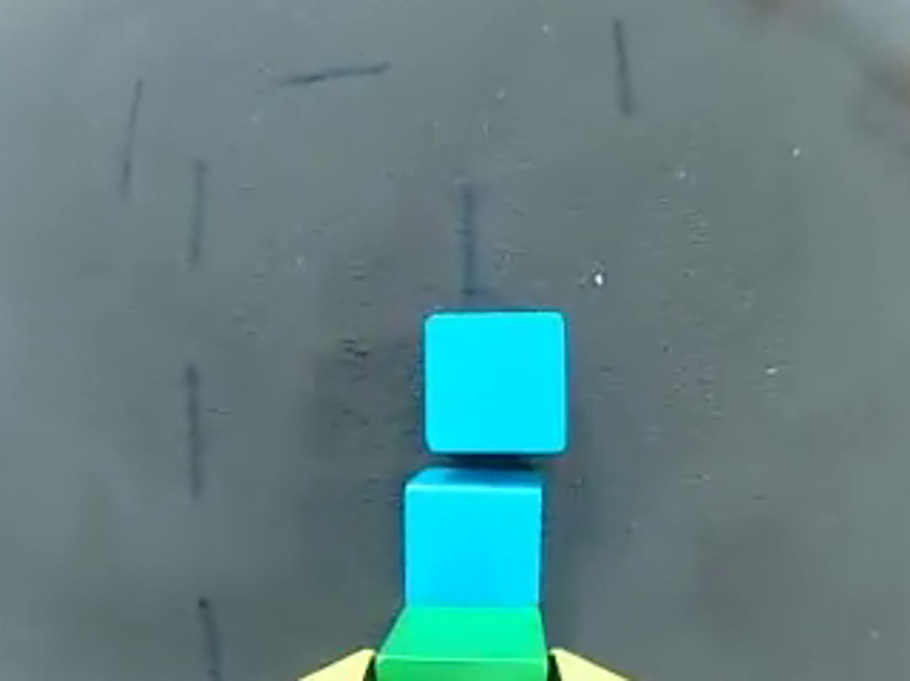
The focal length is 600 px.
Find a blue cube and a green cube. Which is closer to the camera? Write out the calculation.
Blue cube: at (494, 361), depth ≈ 12.7 cm
Green cube: at (463, 673), depth ≈ 9.8 cm
Comparison: 9.8 < 12.7
Closer: green cube
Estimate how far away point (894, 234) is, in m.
0.14
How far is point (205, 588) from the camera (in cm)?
17.0
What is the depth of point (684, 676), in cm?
15.5
